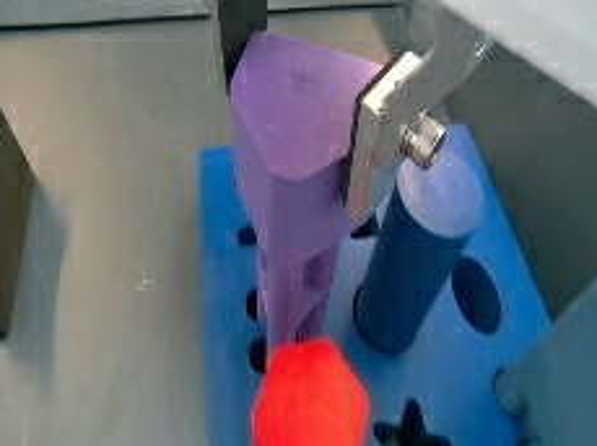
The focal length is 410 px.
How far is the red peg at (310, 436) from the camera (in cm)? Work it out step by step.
True size ≈ 3.8 cm
Endpoints: (253, 436), (364, 436)
Apparent size = 364 − 253 = 111 px
Depth = focal length × true size / apparent size = 410 × 3.8 / 111 = 14.0 cm
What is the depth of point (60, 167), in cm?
37.3
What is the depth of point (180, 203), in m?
0.361
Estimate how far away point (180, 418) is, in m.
0.279
